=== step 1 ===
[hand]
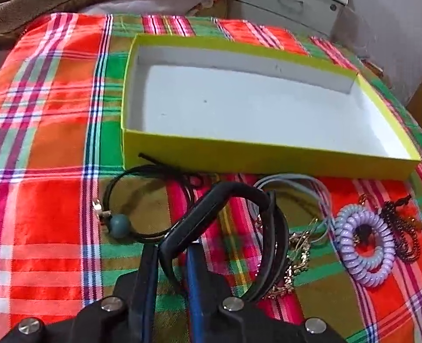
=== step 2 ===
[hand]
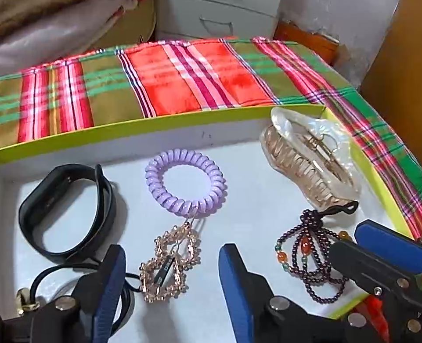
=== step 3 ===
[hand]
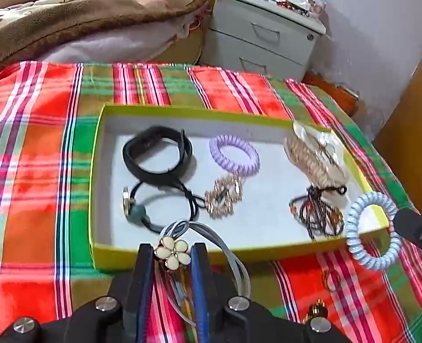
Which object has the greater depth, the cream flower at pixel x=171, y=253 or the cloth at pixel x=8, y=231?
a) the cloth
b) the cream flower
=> a
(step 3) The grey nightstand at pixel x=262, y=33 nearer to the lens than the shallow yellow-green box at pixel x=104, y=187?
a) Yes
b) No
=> b
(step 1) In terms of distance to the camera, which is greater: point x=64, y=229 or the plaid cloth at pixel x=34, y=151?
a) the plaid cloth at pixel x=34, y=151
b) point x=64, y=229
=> a
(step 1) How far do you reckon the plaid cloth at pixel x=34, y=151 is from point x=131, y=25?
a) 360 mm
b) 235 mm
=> b
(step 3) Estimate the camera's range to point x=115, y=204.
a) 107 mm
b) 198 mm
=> b
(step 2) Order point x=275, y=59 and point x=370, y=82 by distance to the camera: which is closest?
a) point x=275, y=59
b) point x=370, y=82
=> a
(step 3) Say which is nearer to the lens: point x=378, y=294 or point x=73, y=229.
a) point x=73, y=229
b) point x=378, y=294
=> a
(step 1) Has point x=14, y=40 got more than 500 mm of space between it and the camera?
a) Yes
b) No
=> b
